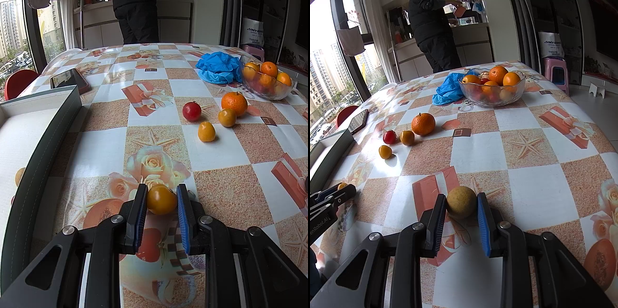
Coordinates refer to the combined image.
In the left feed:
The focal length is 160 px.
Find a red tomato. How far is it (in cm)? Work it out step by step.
Position in the image: (191, 110)
Endpoints: (184, 104), (199, 118)
Span in the image = sqrt((199 - 184)**2 + (118 - 104)**2) = 21 px
Physical span ~ 2.4 cm
Distance from the camera = focal length * physical span / span in the image = 160 * 2.4 / 21 = 18.3 cm
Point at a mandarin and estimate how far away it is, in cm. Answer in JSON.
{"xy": [234, 103], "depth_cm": 18.3}
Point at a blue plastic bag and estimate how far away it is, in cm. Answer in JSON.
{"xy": [218, 66], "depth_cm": 26.9}
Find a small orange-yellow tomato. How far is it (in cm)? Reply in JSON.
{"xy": [162, 200], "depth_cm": 10.7}
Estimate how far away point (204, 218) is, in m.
0.078
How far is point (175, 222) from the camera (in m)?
0.112
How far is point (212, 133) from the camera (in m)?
0.160
